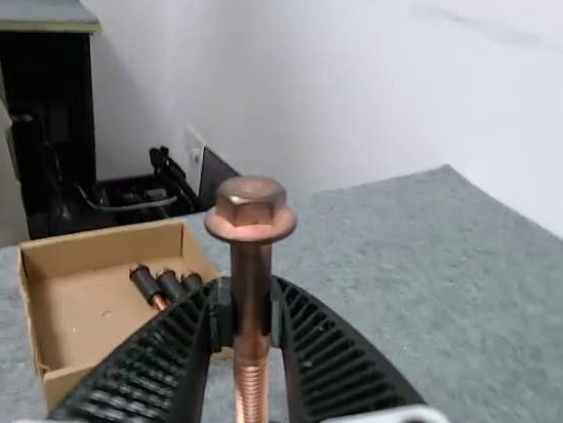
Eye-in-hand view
Is it the spot at pixel x=315, y=308 or the spot at pixel x=378, y=158 that's closer to the camera? Use a full sentence. In the depth comparison of the spot at pixel x=315, y=308 and the spot at pixel x=378, y=158, the closer one is the spot at pixel x=315, y=308.
Of the bolt at x=248, y=274 and the spot at pixel x=287, y=169, which sits deeper in the scene? Use a full sentence. Looking at the bolt at x=248, y=274 and the spot at pixel x=287, y=169, the one further back is the spot at pixel x=287, y=169.
How much distance separates the camera from the spot at pixel x=394, y=50? Use a full sentence. The picture puts the spot at pixel x=394, y=50 at a depth of 827 millimetres.
